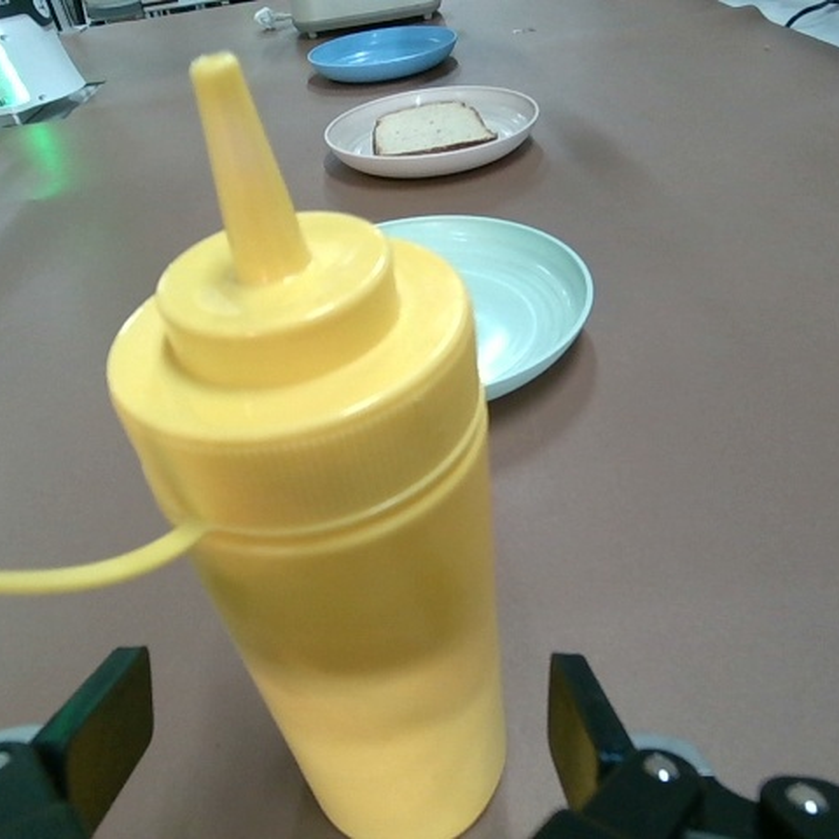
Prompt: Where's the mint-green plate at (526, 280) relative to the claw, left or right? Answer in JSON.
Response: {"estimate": "right"}

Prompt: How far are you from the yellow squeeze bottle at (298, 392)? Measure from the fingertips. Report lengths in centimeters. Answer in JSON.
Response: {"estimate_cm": 9.5}

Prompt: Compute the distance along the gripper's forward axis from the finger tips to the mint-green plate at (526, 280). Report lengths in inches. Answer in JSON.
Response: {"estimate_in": 10.1}

